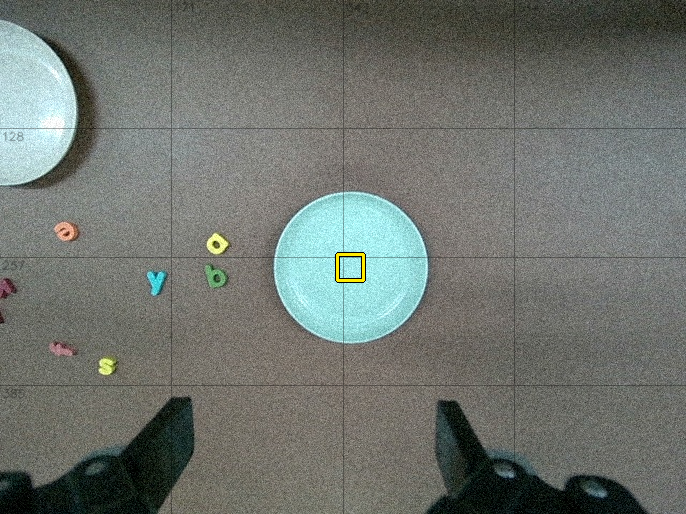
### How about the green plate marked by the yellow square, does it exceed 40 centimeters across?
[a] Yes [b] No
[b]

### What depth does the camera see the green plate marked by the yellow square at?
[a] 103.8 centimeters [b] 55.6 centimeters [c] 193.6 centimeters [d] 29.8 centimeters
[b]

